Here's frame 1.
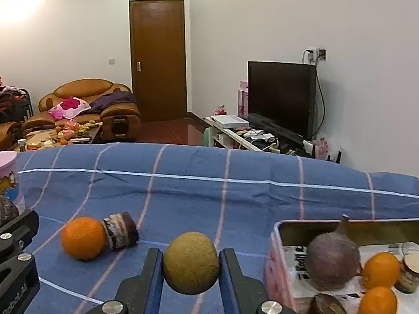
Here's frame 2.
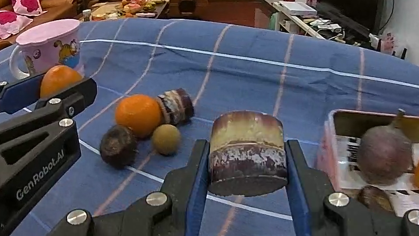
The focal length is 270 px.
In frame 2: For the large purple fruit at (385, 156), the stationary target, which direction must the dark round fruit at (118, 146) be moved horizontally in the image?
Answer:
Right
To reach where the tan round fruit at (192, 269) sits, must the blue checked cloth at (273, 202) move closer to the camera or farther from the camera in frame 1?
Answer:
Closer
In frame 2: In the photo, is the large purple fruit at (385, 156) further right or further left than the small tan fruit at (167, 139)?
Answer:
Right
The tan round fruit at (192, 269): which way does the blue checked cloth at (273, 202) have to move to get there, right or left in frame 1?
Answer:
Left
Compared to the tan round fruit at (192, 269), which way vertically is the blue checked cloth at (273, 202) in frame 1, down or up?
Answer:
Up
